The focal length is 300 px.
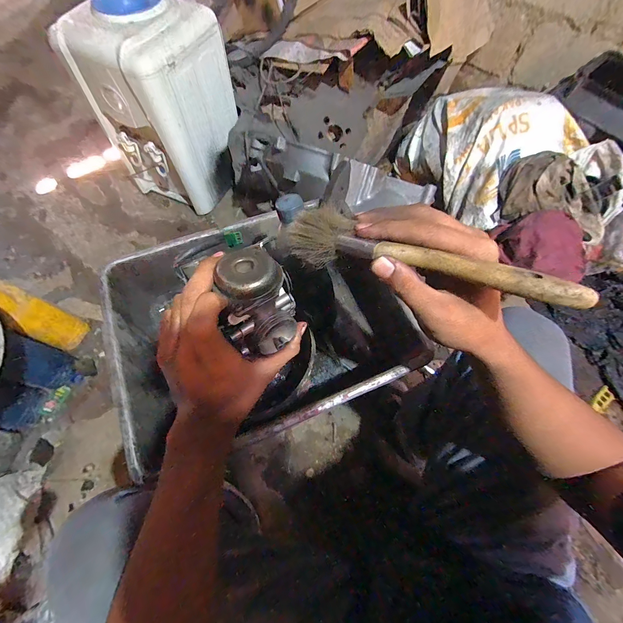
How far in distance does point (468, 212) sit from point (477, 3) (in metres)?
0.683

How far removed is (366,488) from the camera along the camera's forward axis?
0.735 meters

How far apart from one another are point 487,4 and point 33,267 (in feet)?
5.426

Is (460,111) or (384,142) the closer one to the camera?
(460,111)

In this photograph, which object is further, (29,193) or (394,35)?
(29,193)

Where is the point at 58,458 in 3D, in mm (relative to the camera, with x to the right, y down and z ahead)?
(-635, 369, 755)

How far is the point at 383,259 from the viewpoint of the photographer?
0.692ft

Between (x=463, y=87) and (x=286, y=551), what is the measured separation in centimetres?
158.3

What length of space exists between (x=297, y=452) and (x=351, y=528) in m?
0.202

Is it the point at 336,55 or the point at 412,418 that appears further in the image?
the point at 336,55

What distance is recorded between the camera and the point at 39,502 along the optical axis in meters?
0.697

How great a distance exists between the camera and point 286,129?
97.2 centimetres

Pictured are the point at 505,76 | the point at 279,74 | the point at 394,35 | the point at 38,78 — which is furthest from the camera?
the point at 38,78

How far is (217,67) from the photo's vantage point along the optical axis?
2.744 feet

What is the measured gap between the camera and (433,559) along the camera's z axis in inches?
23.66

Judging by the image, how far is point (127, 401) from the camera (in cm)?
34.5

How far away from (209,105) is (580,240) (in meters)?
1.075

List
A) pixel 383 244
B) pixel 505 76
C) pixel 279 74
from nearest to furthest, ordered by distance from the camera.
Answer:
pixel 383 244
pixel 279 74
pixel 505 76

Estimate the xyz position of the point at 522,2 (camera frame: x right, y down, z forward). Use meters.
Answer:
(0.638, -0.934, 0.909)

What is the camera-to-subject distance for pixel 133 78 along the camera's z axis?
68.3cm

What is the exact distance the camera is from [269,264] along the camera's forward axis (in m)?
0.239

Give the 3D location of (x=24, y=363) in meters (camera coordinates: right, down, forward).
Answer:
(-0.687, 0.125, 0.720)

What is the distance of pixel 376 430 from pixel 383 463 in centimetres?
7.7
